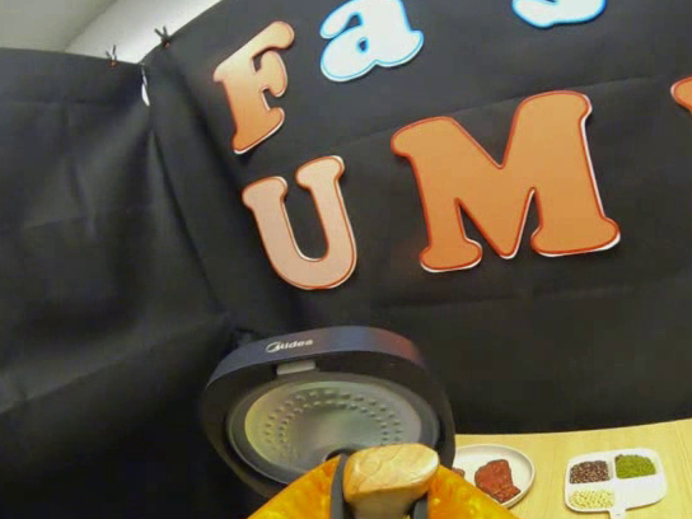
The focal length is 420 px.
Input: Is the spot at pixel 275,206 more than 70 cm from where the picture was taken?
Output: Yep.
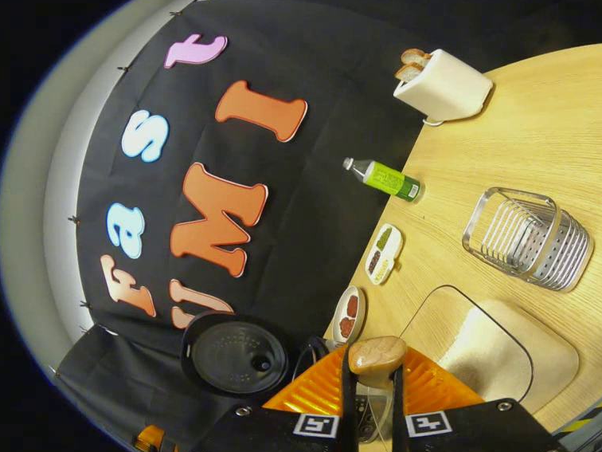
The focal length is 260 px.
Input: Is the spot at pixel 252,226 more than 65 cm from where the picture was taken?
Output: Yep.
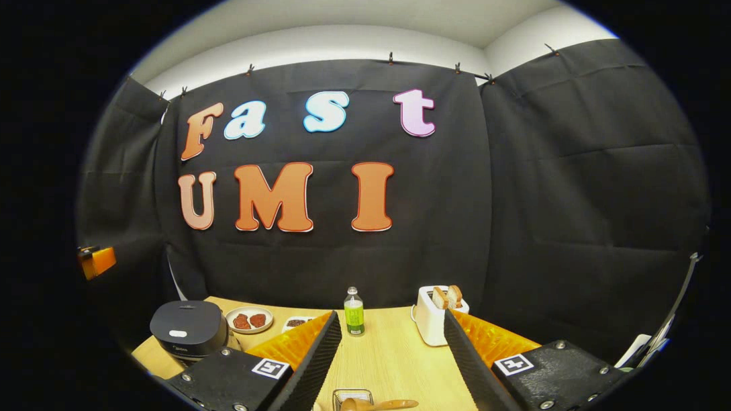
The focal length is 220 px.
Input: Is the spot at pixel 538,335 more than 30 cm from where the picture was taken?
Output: Yep.
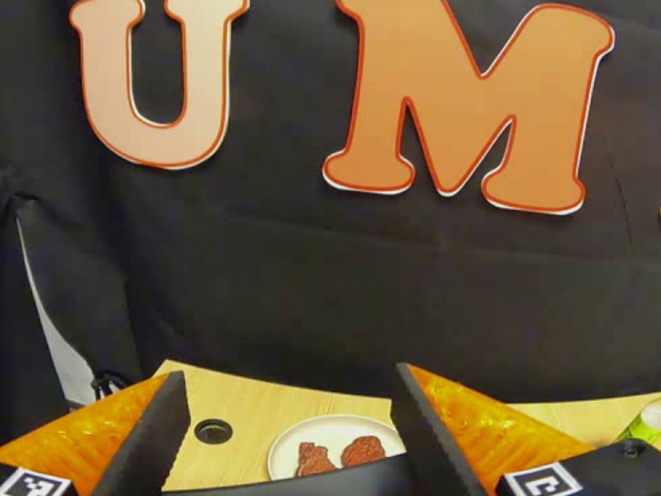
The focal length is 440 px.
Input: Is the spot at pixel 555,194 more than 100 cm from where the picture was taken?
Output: Nope.
